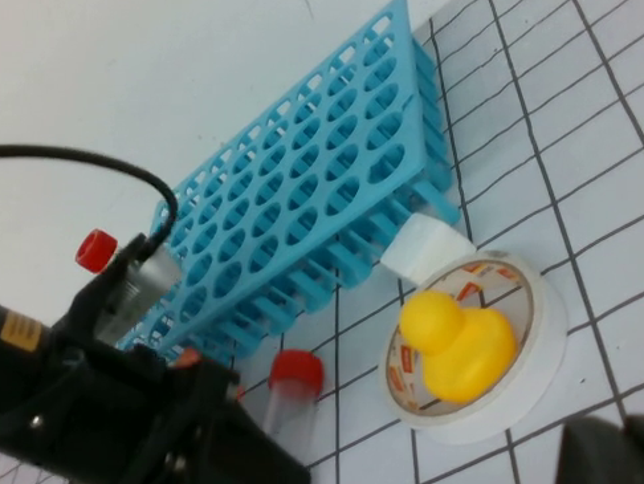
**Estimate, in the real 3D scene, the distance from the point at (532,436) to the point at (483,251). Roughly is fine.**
about 9 cm

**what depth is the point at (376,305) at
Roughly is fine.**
about 44 cm

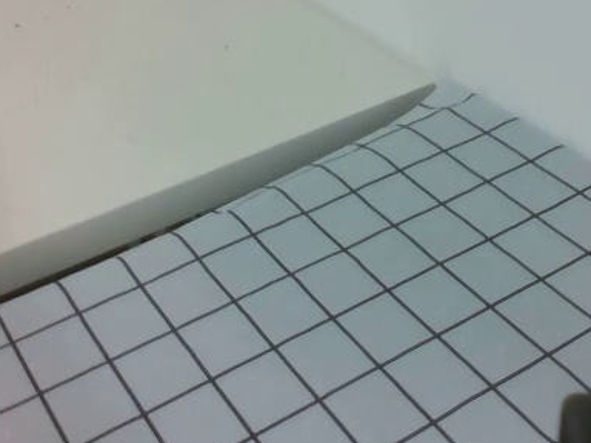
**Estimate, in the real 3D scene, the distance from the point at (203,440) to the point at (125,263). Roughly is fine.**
about 15 cm

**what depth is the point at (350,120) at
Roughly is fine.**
about 70 cm

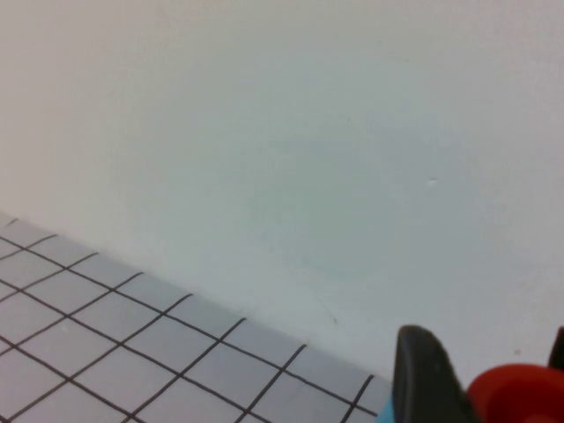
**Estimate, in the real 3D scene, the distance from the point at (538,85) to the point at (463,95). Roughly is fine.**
about 3 cm

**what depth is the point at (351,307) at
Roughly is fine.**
about 32 cm

